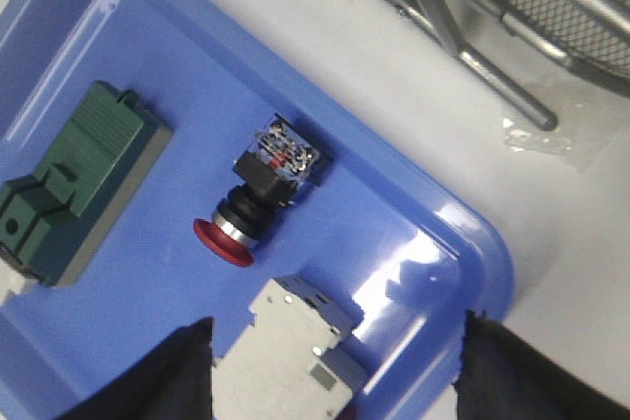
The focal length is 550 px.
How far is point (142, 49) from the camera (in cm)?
33.8
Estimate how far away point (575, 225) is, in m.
0.270
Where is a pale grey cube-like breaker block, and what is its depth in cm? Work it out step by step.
Location: (292, 368)
Edge pixels: (238, 337), (341, 410)
Apparent size = sqrt((341 - 238)^2 + (410 - 337)^2) = 126 px
Physical size ≈ 6.2 cm
Distance = focal length * physical size / apparent size = 550 * 6.2 / 126 = 27.1 cm
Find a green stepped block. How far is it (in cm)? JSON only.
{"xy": [69, 191], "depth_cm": 31.3}
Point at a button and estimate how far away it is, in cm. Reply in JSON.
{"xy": [259, 191], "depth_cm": 28.1}
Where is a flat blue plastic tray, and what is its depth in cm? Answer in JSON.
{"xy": [442, 240], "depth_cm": 27.9}
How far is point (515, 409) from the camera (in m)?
0.092
